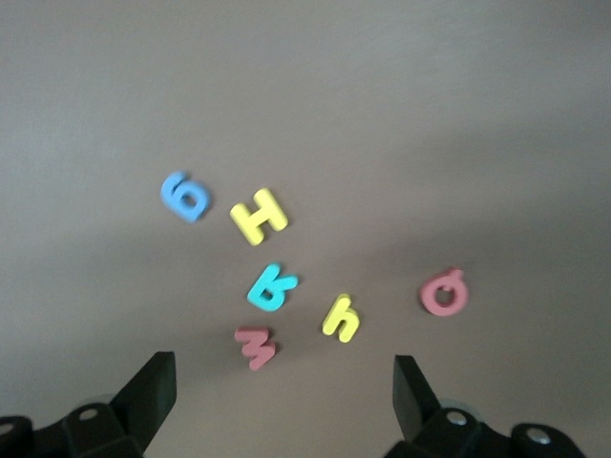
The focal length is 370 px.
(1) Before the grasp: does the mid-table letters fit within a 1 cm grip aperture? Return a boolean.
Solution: false
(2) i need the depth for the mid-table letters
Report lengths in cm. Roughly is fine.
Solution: 27 cm
